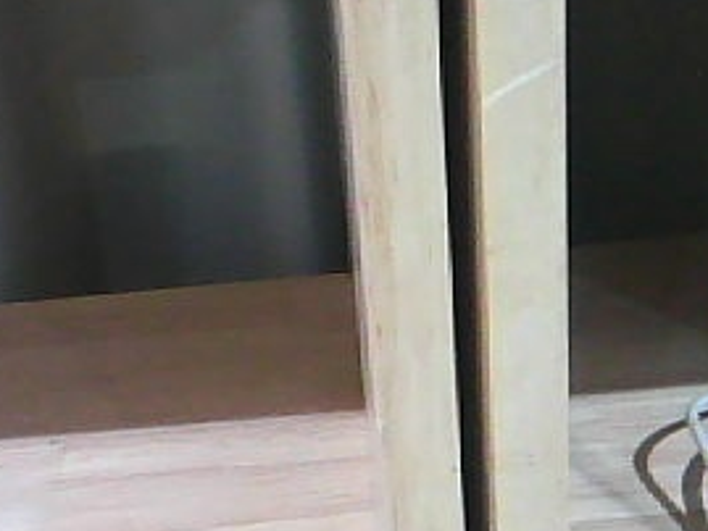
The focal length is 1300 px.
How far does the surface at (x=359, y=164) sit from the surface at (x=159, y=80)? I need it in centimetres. 39
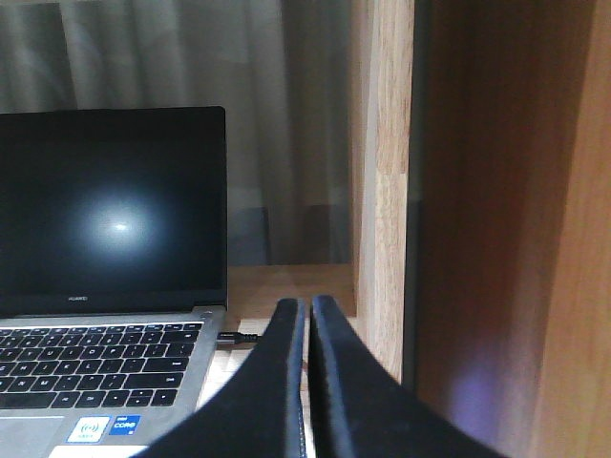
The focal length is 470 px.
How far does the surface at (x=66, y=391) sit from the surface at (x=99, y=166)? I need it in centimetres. 24
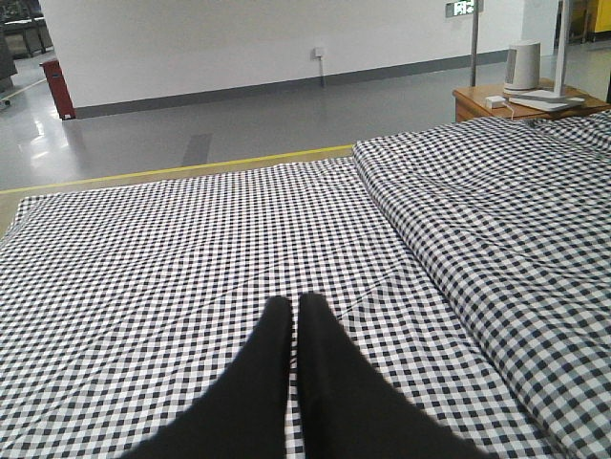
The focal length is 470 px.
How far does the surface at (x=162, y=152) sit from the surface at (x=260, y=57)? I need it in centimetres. 150
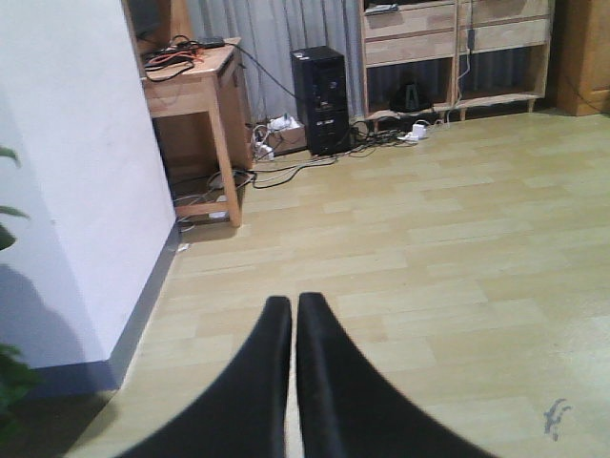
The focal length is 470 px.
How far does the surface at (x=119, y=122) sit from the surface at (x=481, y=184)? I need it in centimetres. 166
